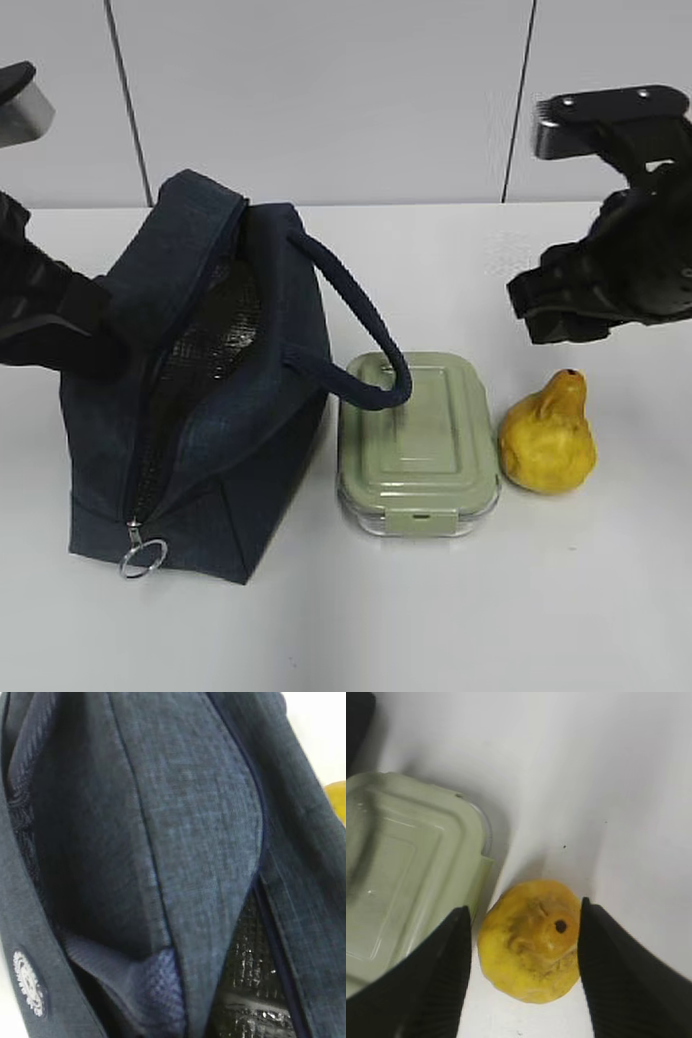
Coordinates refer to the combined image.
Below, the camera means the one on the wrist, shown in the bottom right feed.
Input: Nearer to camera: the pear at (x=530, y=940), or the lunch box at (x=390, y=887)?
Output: The pear sits closer.
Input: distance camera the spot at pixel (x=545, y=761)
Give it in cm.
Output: Roughly 26.8 centimetres.
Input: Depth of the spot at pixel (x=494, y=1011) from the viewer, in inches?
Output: About 10.0 inches from the camera.
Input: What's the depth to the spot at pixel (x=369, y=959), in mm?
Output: I'd say 207 millimetres.
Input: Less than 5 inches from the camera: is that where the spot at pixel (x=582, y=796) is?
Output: Nope
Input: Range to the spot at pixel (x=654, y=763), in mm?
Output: About 258 millimetres.
